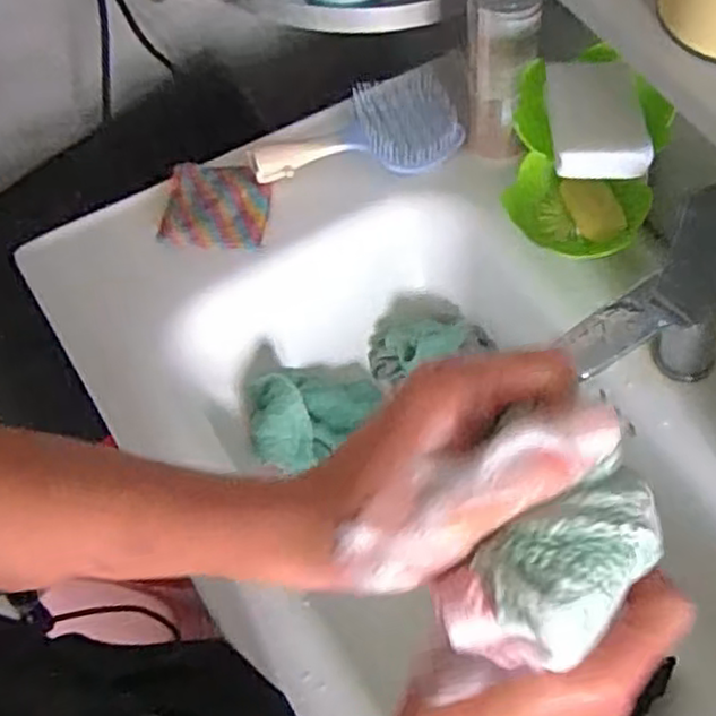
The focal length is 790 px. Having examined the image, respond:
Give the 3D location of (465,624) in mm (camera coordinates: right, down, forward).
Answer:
(36, 90, 256)

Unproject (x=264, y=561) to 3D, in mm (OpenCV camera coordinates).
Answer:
(-32, 74, 287)

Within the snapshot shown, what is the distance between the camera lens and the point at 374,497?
263 millimetres

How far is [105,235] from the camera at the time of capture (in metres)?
0.74

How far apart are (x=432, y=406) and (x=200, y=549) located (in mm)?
102

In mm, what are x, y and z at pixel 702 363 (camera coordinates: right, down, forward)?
(272, 5, 593)

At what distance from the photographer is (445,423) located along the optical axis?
10.32 inches

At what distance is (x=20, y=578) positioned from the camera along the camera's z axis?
1.074 ft

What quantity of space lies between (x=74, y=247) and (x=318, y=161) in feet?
0.72

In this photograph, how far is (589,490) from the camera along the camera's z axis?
252 millimetres

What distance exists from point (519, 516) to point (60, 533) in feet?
0.56

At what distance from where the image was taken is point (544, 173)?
2.105 ft

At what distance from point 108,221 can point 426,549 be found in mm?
565

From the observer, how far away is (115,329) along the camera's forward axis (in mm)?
725

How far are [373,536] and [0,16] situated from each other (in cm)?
70.7

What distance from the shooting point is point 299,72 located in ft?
2.97

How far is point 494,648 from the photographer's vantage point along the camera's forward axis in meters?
0.26
